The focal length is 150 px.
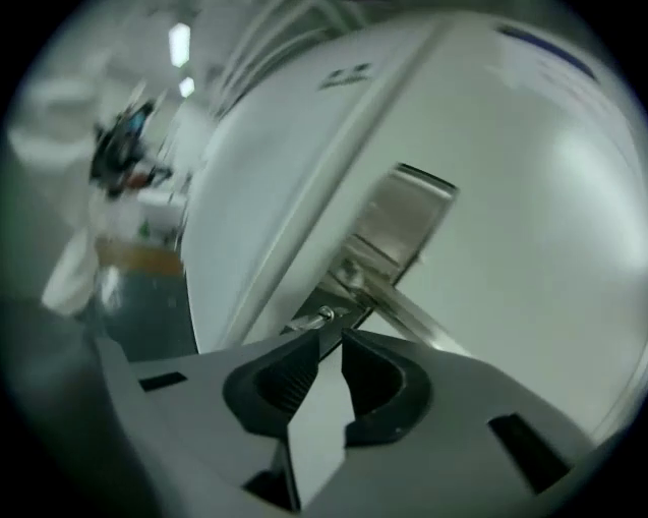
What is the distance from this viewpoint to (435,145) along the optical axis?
6.33 inches

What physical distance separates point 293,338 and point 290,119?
2.203 ft

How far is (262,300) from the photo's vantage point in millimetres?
317

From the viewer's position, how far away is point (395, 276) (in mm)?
167

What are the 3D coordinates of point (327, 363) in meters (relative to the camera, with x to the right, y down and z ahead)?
(0.004, 0.150, 0.197)

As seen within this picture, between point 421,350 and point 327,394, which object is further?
point 327,394

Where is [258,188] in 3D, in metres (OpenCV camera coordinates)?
(-0.208, -0.223, 0.447)

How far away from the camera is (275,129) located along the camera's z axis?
504 millimetres

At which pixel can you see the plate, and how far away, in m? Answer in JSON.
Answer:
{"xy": [406, 217], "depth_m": 0.168}

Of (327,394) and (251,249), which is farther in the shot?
(251,249)

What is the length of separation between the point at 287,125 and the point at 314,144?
0.845 ft

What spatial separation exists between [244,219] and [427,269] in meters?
0.507

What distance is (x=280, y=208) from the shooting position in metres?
0.351

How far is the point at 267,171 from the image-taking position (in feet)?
1.444

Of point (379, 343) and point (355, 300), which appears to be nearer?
point (379, 343)

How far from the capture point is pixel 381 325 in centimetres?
16.9

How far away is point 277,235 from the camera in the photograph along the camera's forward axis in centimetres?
33.4

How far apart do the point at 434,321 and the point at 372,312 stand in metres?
0.071

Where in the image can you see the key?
(312, 321)
